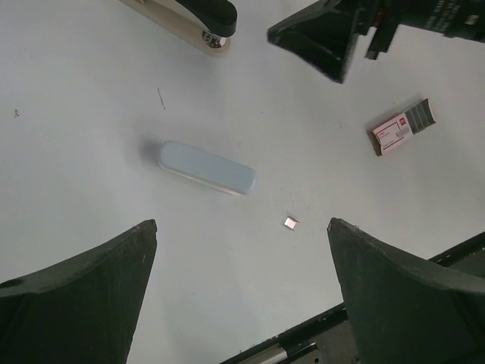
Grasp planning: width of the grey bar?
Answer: 3.2 centimeters, roughly.
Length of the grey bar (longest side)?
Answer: It comes to about 10.1 centimeters.
